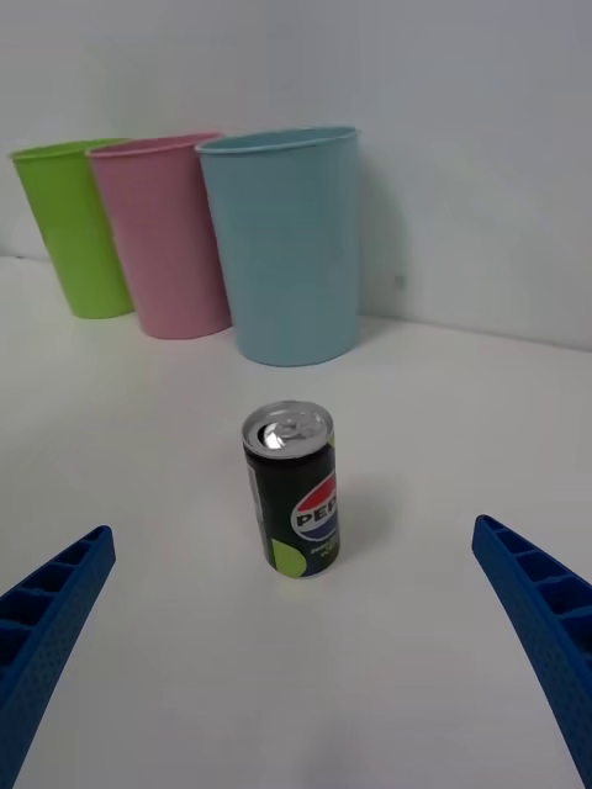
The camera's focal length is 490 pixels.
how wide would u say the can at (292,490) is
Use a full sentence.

A grasp on the can at (292,490) requires a jaw opening of about 0.048 metres.

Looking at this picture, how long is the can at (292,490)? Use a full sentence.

The real-world length of the can at (292,490) comes to approximately 0.112 metres.

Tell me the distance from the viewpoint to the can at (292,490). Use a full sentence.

From the viewpoint of this photo, the can at (292,490) is 0.264 metres away.

